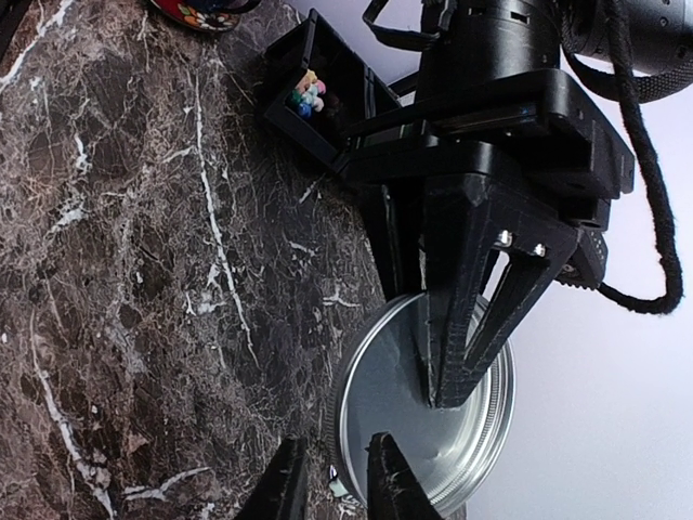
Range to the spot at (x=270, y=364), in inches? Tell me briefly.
The estimated depth of the spot at (x=270, y=364) from the camera is 12.4 inches.
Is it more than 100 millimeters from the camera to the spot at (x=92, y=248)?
yes
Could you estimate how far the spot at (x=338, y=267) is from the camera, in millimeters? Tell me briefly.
The depth of the spot at (x=338, y=267) is 434 millimeters.
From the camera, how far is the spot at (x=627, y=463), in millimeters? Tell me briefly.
Relative to the camera, the spot at (x=627, y=463) sits at a depth of 450 millimeters.
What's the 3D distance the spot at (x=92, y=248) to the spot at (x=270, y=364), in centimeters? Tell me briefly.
Between the spot at (x=92, y=248) and the spot at (x=270, y=364), the distance is 17.7 centimeters.
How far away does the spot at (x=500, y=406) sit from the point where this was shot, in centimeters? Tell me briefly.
The spot at (x=500, y=406) appears at a camera distance of 13.4 centimeters.
